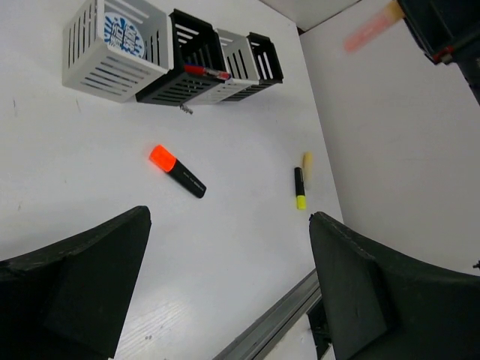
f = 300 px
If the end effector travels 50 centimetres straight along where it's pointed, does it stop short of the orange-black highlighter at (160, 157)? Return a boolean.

False

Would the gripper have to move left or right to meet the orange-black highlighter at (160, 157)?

left

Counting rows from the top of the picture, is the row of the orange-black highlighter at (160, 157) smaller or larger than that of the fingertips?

Smaller

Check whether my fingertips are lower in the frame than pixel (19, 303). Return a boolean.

False

